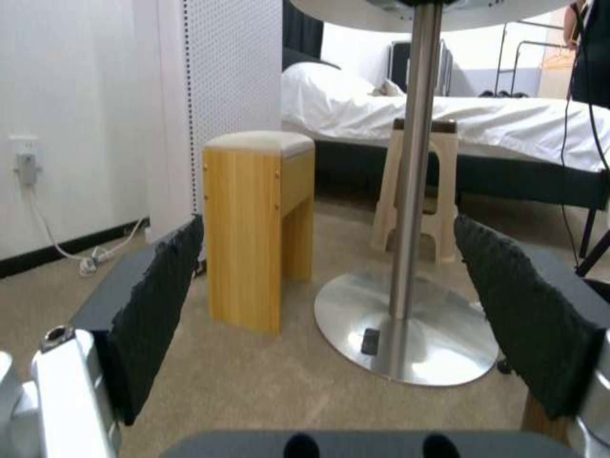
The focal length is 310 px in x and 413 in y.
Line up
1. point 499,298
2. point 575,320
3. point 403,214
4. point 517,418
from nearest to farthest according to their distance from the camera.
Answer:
point 575,320 → point 499,298 → point 517,418 → point 403,214

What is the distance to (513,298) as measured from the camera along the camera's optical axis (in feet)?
0.31

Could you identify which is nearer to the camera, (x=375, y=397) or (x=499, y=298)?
(x=499, y=298)

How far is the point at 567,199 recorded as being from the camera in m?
1.56

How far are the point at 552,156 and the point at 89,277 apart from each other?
216.2 cm

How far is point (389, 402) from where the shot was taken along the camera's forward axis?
2.374 ft

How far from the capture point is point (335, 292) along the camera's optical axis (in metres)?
1.12

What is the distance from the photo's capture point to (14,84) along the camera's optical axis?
109.7 cm

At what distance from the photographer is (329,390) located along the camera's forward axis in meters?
0.74

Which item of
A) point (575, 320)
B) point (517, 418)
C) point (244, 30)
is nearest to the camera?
point (575, 320)

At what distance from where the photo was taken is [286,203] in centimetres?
88.9

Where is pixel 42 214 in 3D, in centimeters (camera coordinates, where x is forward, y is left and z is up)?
(120.5, 105.3, 3.4)

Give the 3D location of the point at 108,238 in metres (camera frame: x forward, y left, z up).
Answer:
(1.446, 0.942, -0.044)

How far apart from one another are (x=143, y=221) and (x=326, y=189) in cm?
150.3

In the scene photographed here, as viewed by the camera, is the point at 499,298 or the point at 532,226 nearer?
the point at 499,298

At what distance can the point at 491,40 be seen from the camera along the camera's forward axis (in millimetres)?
4415

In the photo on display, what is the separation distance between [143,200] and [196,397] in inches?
44.66

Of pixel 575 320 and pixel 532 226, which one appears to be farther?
pixel 532 226

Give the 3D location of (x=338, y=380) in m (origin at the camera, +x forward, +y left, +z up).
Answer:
(0.774, -0.077, -0.291)

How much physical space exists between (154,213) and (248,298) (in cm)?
58.4

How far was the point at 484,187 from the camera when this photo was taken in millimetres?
1784

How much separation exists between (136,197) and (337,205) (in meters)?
1.26

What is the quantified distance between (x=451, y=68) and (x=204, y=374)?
516.4cm
